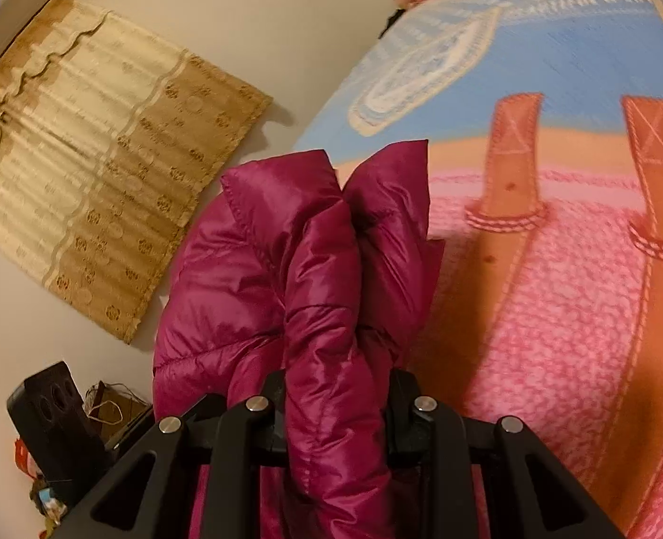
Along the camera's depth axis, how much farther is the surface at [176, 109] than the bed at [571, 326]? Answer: 102.0 cm.
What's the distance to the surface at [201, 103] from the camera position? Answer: 116.5 cm.
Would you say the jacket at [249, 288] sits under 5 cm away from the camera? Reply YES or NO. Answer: NO.
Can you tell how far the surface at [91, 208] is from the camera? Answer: 101.9 cm.
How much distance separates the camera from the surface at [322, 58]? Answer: 144.4 cm.
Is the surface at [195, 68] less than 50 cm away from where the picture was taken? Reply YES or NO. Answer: NO.
